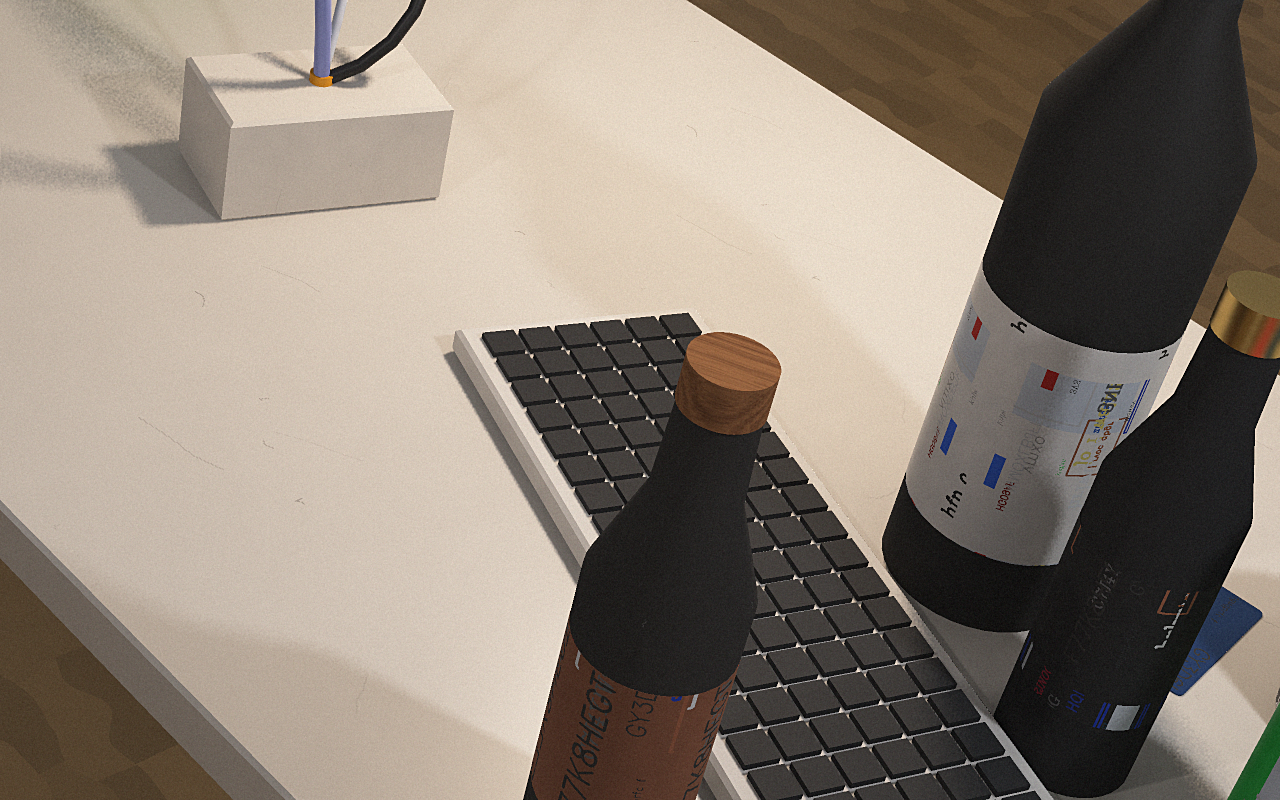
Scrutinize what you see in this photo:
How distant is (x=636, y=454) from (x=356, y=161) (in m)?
0.239

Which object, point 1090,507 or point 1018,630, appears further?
point 1018,630

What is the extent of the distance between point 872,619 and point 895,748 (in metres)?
0.076

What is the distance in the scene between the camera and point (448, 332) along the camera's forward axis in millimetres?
1034

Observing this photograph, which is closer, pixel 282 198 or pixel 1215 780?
pixel 1215 780

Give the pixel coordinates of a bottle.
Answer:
[664, 599]

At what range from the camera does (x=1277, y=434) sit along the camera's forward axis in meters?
1.112

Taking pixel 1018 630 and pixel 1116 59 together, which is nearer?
pixel 1116 59

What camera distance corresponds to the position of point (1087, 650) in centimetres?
82.5

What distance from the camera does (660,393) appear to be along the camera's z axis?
100.0 cm

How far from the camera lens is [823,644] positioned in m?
0.884

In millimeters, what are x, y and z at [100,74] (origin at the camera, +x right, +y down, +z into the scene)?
(-293, -177, 1157)

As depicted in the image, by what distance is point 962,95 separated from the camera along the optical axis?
3.169 meters

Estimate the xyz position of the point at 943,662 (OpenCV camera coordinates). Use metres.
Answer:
(0.128, 0.110, 0.895)

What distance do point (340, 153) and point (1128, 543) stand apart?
472 mm

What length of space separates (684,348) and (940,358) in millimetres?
152

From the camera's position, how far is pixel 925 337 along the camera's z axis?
1117 mm

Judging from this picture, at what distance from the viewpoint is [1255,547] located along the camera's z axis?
102.9cm
